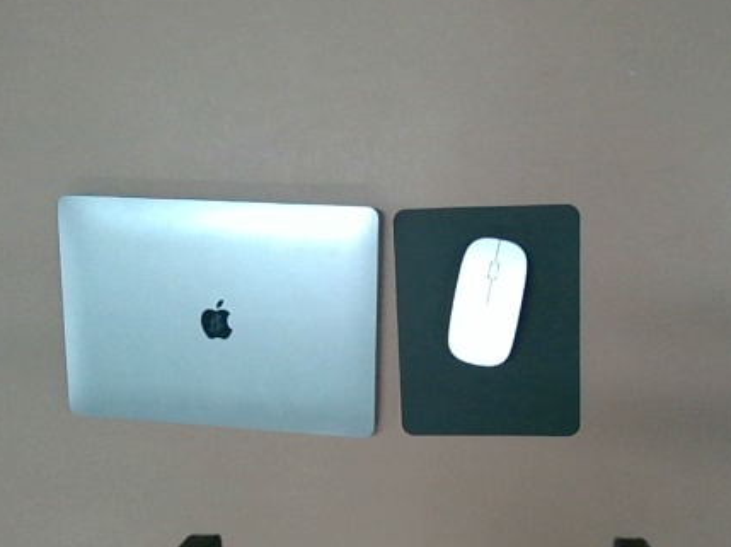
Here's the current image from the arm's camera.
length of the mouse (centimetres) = 11.3
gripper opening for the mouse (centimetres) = 5.9
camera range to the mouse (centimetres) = 57.2
